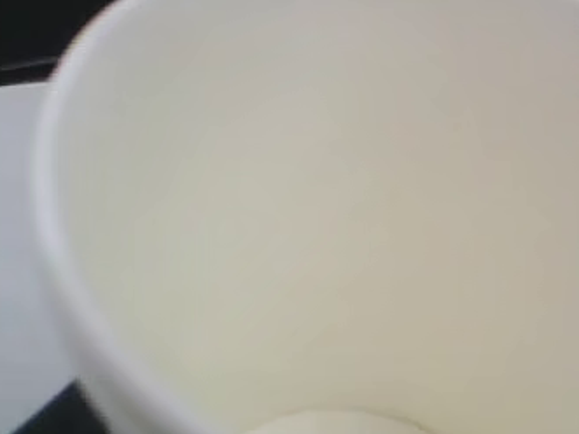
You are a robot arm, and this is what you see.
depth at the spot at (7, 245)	11.5 inches
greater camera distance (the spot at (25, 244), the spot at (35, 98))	The spot at (35, 98)
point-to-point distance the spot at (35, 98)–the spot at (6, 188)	2.6 inches
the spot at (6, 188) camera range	12.5 inches
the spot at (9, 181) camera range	12.7 inches
